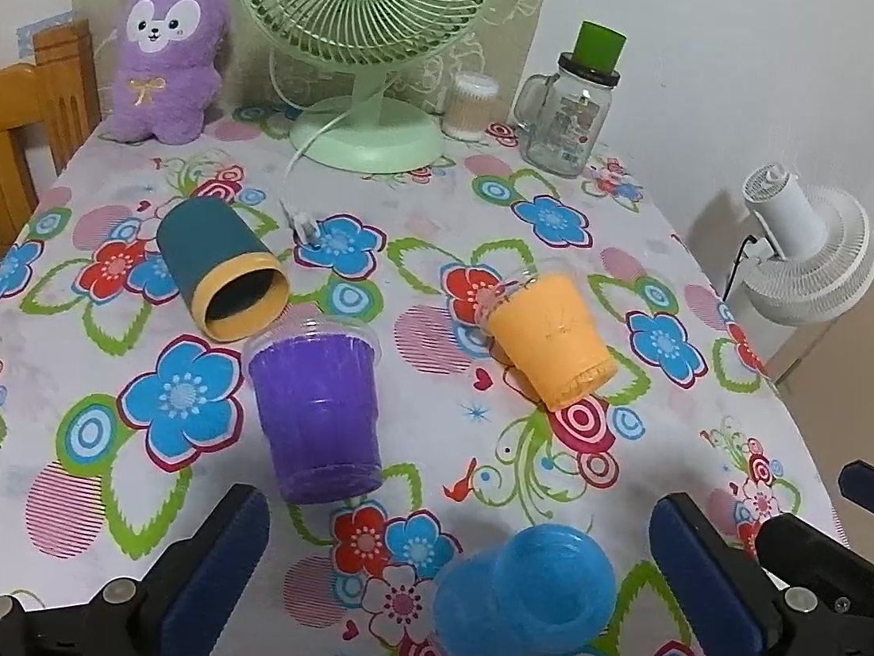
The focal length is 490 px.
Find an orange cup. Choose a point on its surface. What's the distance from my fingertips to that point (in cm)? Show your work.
Where the fingertips would meet: pixel (453, 479), depth ≈ 13.1 cm
Orange cup: pixel (540, 319), depth ≈ 29.5 cm
Ahead = object depth − fingertip depth = 29.5 − 13.1 = 16.4 cm
Right of the fingertips ≈ 5.2 cm
Down from the fingertips ≈ -5.5 cm
Distance = √(ahead² + right² + down²) = √(16.4² + 5.2² + (-5.5)²) = 18.1 cm
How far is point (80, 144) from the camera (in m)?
0.440
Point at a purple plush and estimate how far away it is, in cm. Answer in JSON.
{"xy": [174, 25], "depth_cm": 35.7}
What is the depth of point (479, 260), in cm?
40.9
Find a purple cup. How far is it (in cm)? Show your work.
Location: (311, 369)
Edges: (258, 410), (377, 407)
Size in pixels = √((377 − 258)² + (410 − 407)²) = 119 px
True size ≈ 6.0 cm
Distance = focal length × true size / size in pixels = 490 × 6.0 / 119 = 24.7 cm
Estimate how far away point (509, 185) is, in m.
0.508
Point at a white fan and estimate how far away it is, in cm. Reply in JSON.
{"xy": [822, 262], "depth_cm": 62.8}
